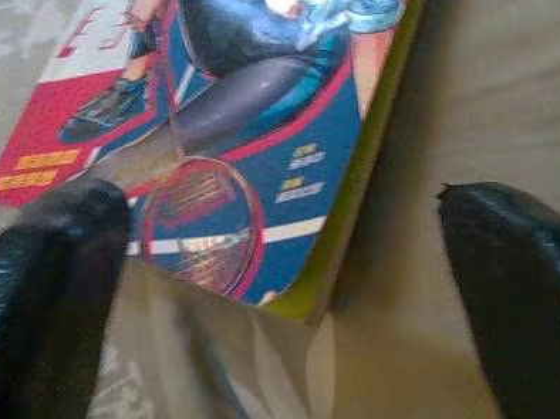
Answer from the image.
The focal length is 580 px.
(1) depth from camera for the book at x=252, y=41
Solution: The book at x=252, y=41 sits about 0.167 m away.
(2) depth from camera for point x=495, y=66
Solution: Point x=495, y=66 sits about 0.147 m away.
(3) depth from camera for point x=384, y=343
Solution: Point x=384, y=343 sits about 0.147 m away.
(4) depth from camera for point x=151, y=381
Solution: Point x=151, y=381 sits about 0.167 m away.
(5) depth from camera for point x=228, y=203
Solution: Point x=228, y=203 sits about 0.153 m away.
